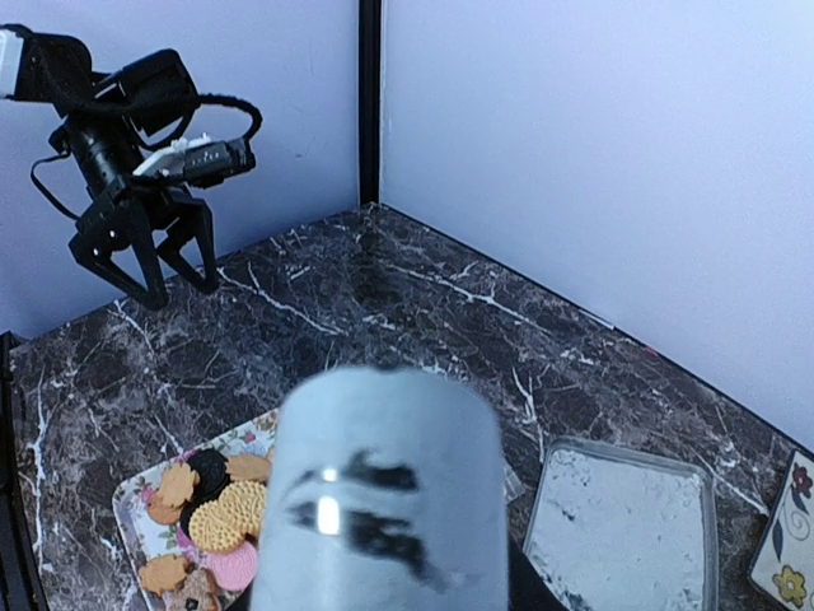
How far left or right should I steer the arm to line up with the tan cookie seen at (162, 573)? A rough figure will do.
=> Best guess: 181 millimeters left.
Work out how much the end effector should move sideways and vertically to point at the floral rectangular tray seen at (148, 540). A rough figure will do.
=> Move 212 millimeters left and 220 millimeters down to align with the floral rectangular tray seen at (148, 540).
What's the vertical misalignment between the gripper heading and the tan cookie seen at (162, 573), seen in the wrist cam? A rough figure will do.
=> Just 211 millimeters down.
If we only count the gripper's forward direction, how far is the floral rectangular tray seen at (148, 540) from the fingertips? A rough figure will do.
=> Around 117 millimeters forward.
